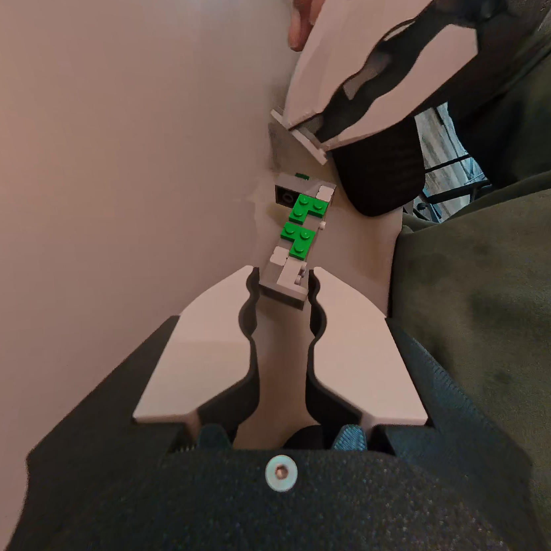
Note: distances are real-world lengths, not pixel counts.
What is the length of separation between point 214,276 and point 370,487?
0.394ft

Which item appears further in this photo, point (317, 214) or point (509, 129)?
point (509, 129)

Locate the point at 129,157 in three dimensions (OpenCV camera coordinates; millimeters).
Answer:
(-66, -53, 128)

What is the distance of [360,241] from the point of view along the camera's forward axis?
252 millimetres

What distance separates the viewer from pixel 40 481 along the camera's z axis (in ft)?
0.164

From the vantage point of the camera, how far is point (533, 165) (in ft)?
1.028

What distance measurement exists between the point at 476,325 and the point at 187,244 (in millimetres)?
252

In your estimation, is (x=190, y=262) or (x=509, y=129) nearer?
(x=190, y=262)

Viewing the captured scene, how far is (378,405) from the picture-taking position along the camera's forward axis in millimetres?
63

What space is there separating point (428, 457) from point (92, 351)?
11.9cm

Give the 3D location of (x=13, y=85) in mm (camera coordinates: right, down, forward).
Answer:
(-95, -69, 105)

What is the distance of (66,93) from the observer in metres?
0.115

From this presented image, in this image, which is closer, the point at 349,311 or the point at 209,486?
the point at 209,486

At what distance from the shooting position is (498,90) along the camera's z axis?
12.64 inches

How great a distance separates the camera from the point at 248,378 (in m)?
0.070

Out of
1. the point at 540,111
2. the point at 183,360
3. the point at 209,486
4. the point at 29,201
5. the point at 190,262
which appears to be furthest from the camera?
the point at 540,111

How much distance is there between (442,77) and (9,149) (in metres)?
0.195

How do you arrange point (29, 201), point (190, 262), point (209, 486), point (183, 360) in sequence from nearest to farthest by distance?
point (209, 486)
point (183, 360)
point (29, 201)
point (190, 262)

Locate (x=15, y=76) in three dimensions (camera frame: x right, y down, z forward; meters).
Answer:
(-0.095, -0.073, 0.106)

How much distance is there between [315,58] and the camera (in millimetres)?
125

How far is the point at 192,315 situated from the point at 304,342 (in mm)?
111

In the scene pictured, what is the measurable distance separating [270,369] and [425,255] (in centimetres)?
21.0

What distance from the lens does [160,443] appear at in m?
0.056
